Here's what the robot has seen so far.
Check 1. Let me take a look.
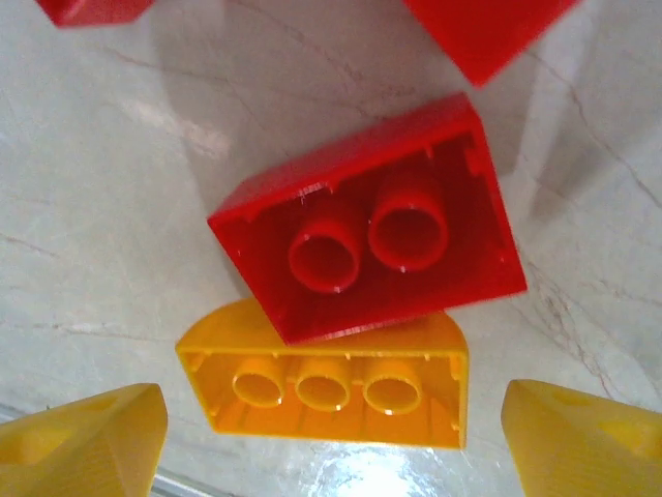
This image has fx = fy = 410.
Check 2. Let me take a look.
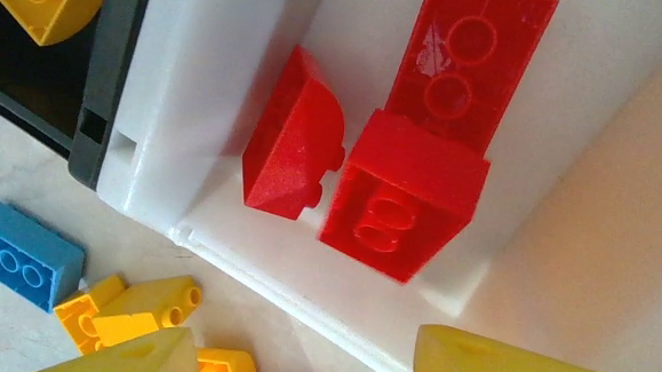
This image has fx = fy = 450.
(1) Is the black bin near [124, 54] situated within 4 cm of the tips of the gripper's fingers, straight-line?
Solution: No
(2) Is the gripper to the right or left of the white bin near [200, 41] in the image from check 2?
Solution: right
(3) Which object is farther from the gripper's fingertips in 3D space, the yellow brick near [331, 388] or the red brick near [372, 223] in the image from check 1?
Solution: red brick
